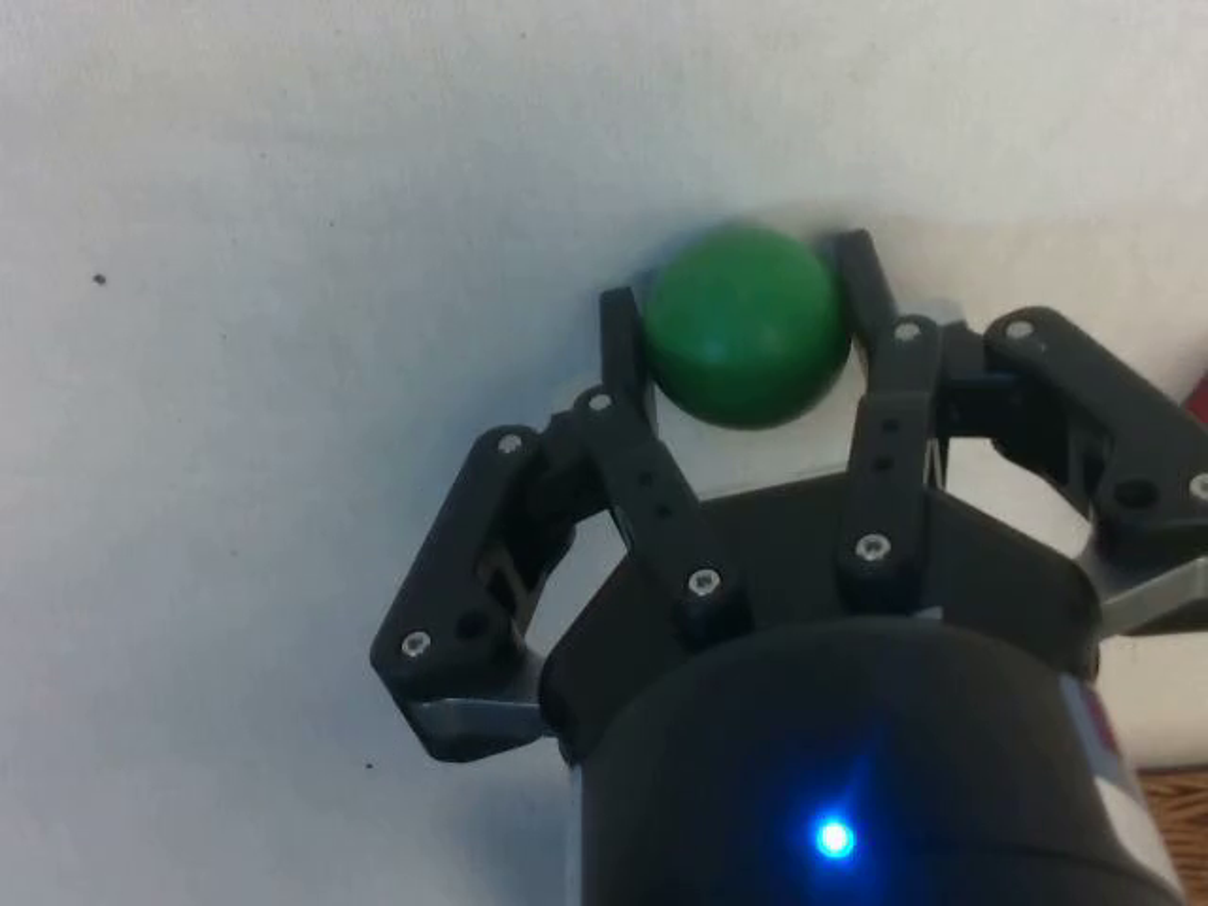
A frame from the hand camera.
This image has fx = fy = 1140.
**Question:** Does the green ball stretch wider than 2 cm? Return a boolean.
**Answer:** true

